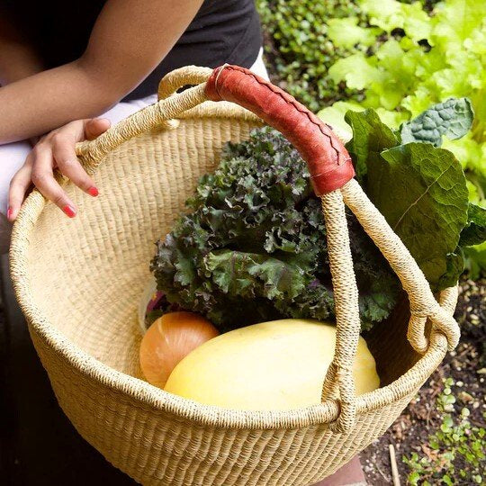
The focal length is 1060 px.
Prompt: Taking 24 inches as the threshold, is the onion beyond it from the camera?
Response: yes

Prompt: Which of these two is further from the camera: the leather handle wrap, the green leafy greens at 263,244? Tell me briefly.
Response: The green leafy greens, I'd say.

Prompt: how much further is pixel 4,124 than the woven basket rim at 165,397 from the cam
Answer in inches. Roughly is fine. Tell me briefly.
Response: Roughly 10 inches farther from the camera.

Prompt: Let me know whether pixel 466,399 is farther from the camera than 23 inches.
Response: yes

Prompt: Guess how far the yellow squash is from the lens. Answer in inches. Roughly is fine. Tell me briefly.
Response: That's 35 inches.

